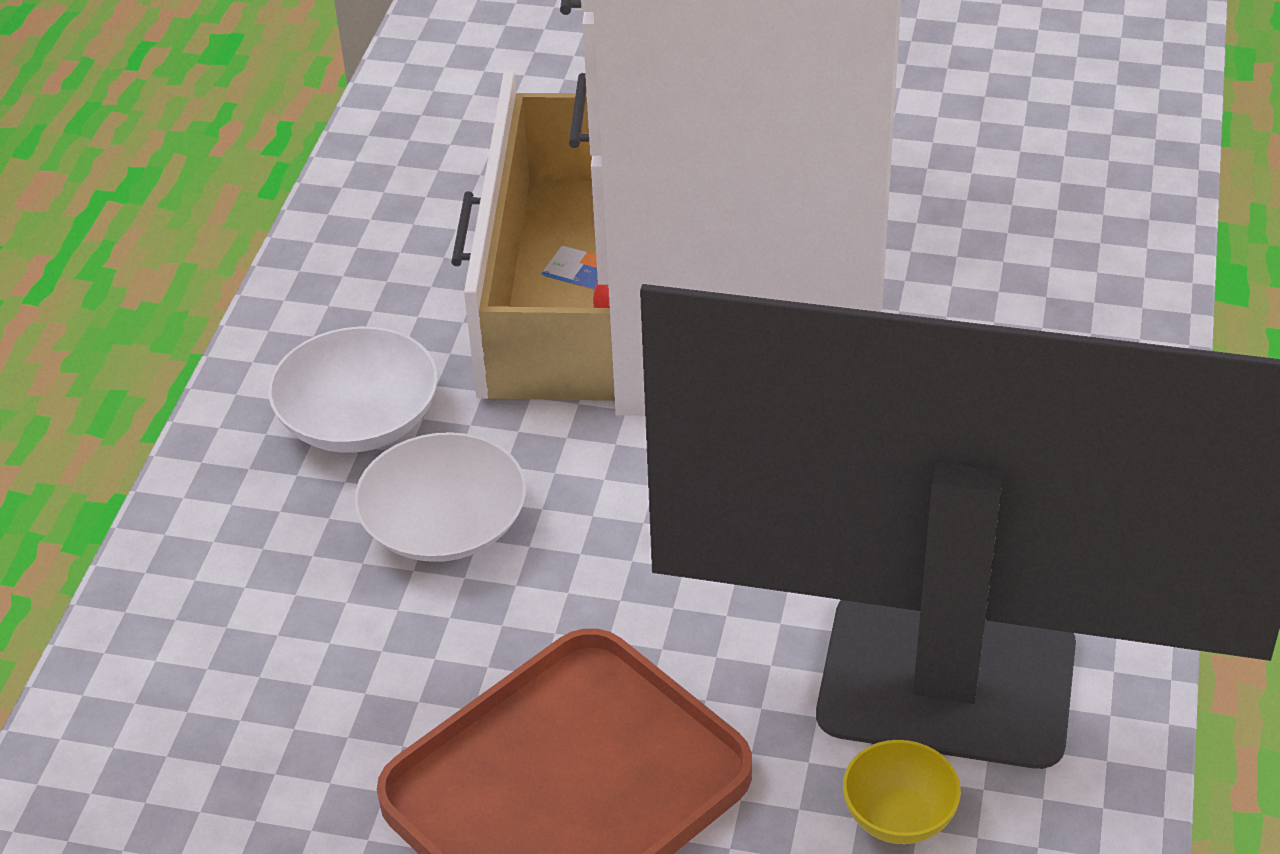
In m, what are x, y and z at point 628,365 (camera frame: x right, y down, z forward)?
(-0.012, -0.062, 2.150)

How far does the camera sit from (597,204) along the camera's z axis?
2.024 m

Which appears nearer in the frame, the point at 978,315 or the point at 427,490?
the point at 427,490

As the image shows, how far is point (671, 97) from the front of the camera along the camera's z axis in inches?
75.59

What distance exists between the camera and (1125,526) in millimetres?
1750

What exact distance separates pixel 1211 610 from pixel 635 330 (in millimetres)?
631

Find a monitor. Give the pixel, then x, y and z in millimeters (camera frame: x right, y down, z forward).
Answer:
(962,502), at (260, 61, 1734)

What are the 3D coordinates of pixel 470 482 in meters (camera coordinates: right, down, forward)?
(-0.168, 0.055, 2.123)

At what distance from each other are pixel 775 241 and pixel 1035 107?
0.663 m

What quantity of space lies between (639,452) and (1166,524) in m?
0.602

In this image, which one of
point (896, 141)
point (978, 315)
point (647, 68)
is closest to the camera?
point (647, 68)

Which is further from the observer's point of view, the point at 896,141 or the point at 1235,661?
the point at 1235,661

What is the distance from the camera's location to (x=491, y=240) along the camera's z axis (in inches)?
86.98

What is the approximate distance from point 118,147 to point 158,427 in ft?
2.618

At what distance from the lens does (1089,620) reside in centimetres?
183.7

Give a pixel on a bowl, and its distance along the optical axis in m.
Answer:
(440,496), 2.119 m

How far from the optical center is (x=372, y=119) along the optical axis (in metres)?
2.582

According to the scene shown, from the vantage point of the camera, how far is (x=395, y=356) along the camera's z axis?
2233 mm

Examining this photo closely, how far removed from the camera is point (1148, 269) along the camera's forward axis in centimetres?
233.7
